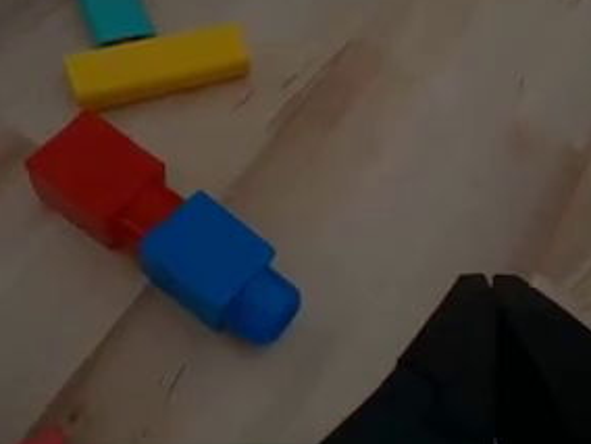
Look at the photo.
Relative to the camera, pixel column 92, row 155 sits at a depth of 27.0 centimetres.
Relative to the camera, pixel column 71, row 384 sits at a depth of 26.9 centimetres.
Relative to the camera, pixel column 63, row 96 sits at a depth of 31.2 centimetres.
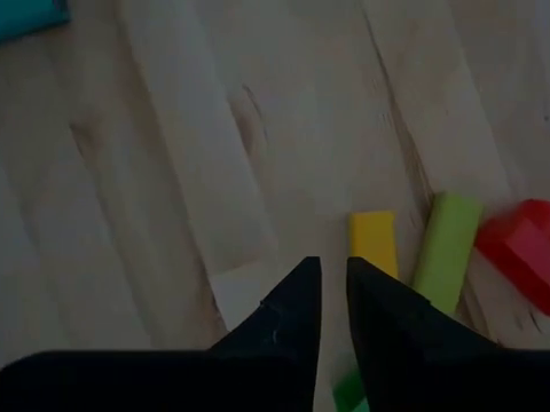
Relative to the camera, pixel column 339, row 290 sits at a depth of 21.5 centimetres.
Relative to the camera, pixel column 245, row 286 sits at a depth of 21.9 centimetres.
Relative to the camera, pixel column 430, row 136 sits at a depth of 21.1 centimetres.
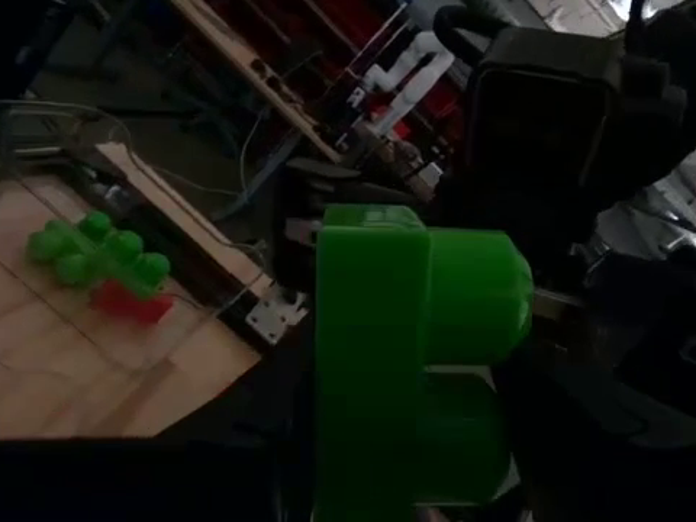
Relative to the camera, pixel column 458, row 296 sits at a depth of 8.0 centimetres.
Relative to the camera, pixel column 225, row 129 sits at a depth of 345.7 centimetres.
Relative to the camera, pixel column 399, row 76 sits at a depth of 248.5 centimetres.
